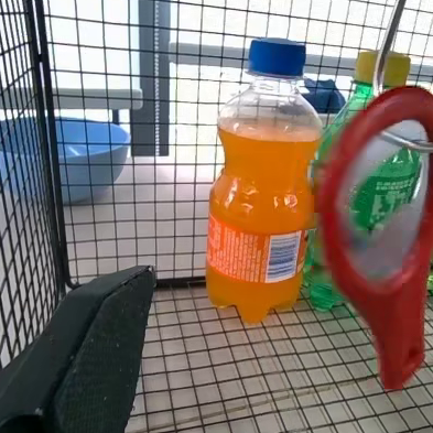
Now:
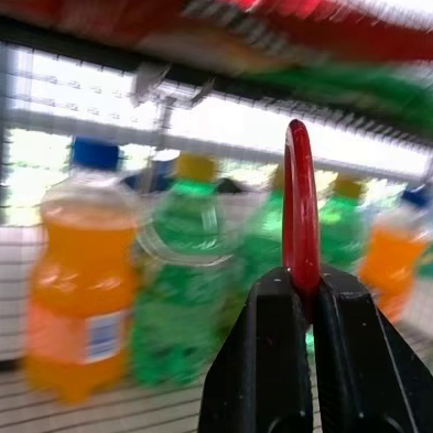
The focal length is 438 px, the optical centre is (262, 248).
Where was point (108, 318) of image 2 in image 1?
[287, 238]
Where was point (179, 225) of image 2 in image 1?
hidden
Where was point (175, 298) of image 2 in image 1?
[353, 220]
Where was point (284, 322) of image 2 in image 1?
on the gripper
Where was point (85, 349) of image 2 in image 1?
[265, 269]
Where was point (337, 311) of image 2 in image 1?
on the gripper
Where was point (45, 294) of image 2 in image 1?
[224, 211]
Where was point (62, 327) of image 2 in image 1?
[241, 246]
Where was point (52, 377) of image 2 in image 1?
[231, 295]
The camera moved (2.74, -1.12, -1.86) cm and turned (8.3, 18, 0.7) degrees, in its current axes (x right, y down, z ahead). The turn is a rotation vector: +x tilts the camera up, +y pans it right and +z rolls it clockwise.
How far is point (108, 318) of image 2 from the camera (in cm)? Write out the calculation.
In image 1: (287, 238)
Lens distortion: small
Corrected for the turn = (287, 238) rotated by (-8.3, -18, -0.7) degrees = (147, 304)
Disparity in x = 147 - 108 = 39 px
Pixels from centre = 147 - 262 = -115 px
Depth = (focal length * move right - pixels from centre * move ahead) / disparity = (438 * 2.74 - (-115) * (-1.86)) / 39 = (1200.12 - 213.9) / 39 = 986.22 / 39 = 25.3 cm
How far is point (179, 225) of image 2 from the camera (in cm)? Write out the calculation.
In image 1: hidden, so can't triangulate
Depth by eye: about 27.0 cm
